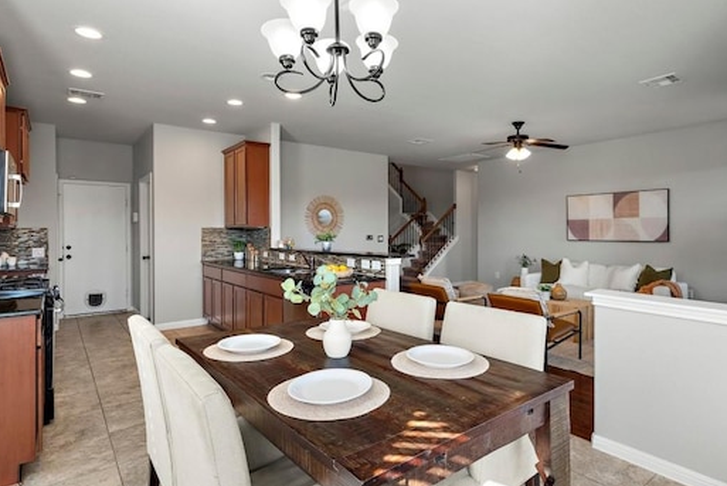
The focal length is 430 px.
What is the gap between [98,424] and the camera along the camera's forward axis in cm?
304

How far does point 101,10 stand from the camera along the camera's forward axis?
2.69 metres

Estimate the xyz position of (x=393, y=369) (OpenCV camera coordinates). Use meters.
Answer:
(0.12, 0.49, 1.69)

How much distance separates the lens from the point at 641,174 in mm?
6042

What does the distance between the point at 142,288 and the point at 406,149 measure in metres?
4.56

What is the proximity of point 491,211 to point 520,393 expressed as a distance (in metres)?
7.12

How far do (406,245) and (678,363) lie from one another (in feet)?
24.1

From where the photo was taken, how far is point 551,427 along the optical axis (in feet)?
4.96

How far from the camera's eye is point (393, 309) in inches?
100

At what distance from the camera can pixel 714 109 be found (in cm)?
472

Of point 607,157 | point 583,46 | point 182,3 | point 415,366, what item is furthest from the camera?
point 607,157

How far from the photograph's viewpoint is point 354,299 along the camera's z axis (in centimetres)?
182

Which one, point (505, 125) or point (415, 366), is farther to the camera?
point (505, 125)

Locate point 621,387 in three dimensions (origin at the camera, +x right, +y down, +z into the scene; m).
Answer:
(1.51, 0.84, 2.49)

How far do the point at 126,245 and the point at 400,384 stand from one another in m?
6.69

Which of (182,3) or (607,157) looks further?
(607,157)

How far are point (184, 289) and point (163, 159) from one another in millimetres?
1719

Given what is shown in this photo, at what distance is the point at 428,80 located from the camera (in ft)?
12.7

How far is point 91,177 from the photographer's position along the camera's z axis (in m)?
6.66

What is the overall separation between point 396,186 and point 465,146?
10.3 ft

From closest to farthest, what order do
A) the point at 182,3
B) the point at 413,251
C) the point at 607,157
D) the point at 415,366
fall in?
the point at 415,366
the point at 182,3
the point at 607,157
the point at 413,251

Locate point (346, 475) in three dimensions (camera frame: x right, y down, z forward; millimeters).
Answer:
(-38, 541, 1029)
